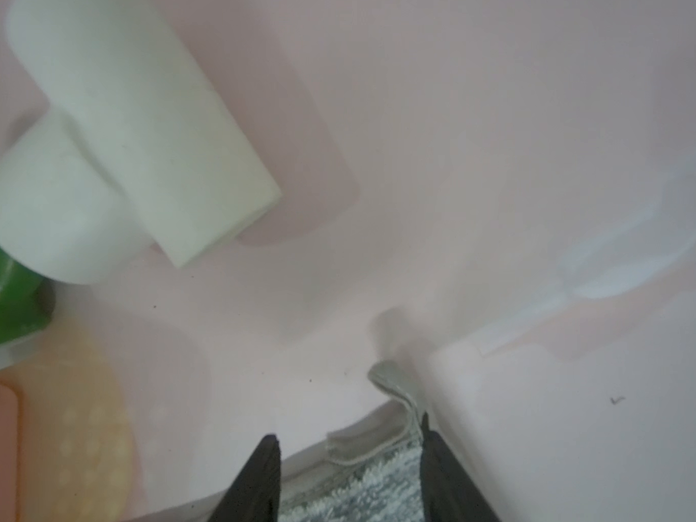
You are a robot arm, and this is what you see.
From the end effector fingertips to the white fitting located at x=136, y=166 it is 8.7 cm.
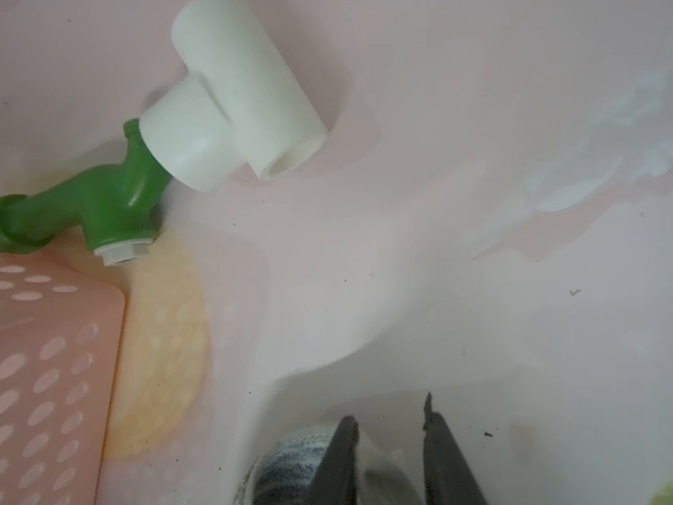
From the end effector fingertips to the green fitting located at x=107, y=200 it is 15.9 cm.
